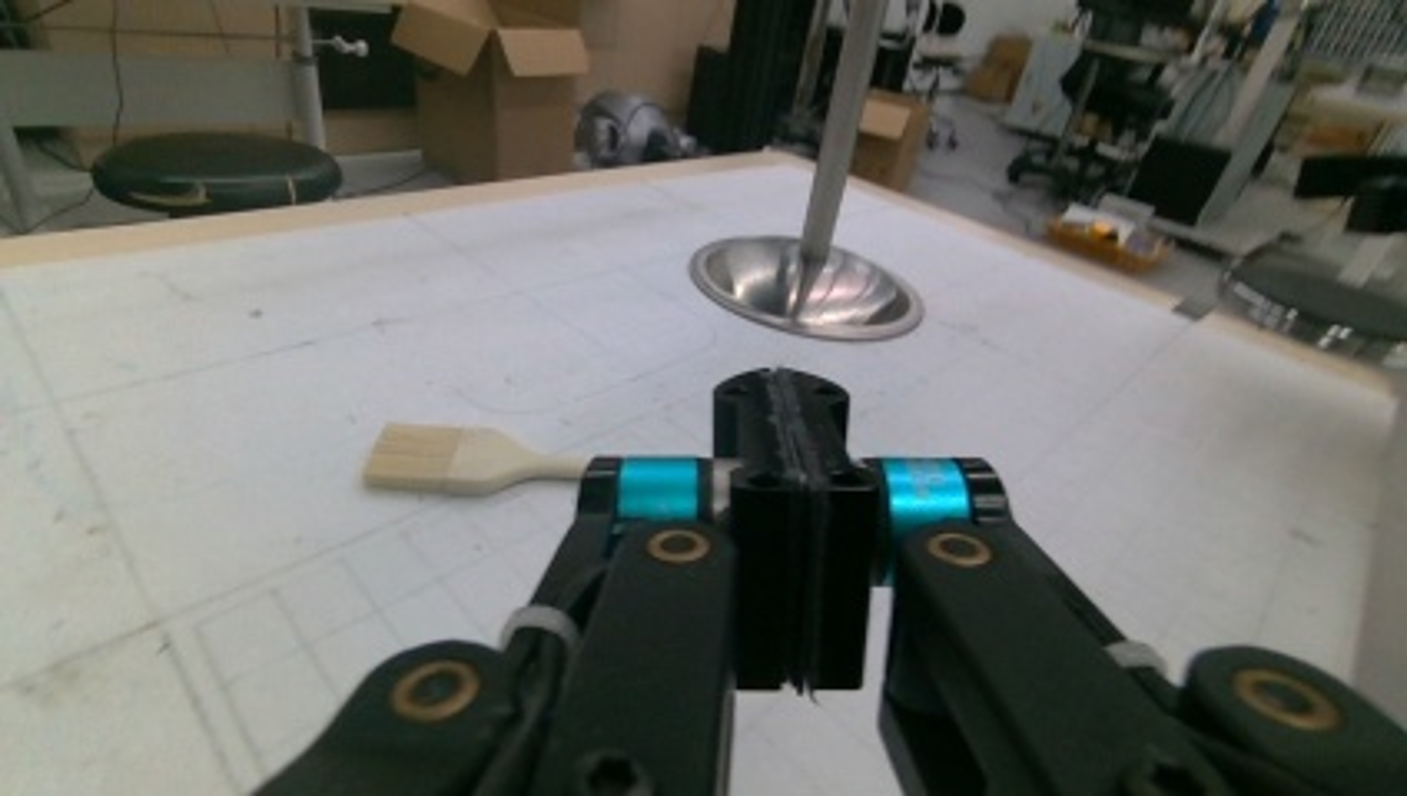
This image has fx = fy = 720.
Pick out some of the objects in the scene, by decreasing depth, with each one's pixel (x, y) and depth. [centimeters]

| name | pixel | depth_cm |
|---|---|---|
| cardboard box | [997, 77] | 414.9 |
| black office chair | [1126, 97] | 320.6 |
| cardboard box | [894, 127] | 279.3 |
| cardboard box | [1116, 233] | 261.0 |
| cardboard box | [346, 131] | 237.1 |
| cardboard box | [496, 84] | 206.1 |
| black round stool | [1319, 310] | 109.3 |
| black round stool | [204, 174] | 101.3 |
| metal ladle | [808, 286] | 43.7 |
| wooden pastry brush | [403, 456] | 25.9 |

